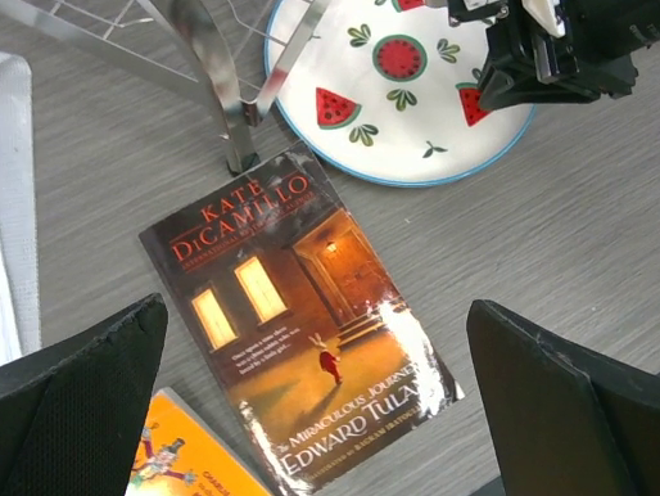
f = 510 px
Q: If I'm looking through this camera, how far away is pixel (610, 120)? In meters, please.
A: About 0.384 m.
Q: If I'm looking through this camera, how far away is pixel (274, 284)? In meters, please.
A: About 0.325 m.
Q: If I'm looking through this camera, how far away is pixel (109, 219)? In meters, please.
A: About 0.346 m.
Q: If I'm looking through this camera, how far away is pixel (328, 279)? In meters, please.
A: About 0.325 m.
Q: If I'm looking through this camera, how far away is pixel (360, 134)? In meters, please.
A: About 0.364 m.
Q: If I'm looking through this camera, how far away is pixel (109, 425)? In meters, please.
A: About 0.108 m.
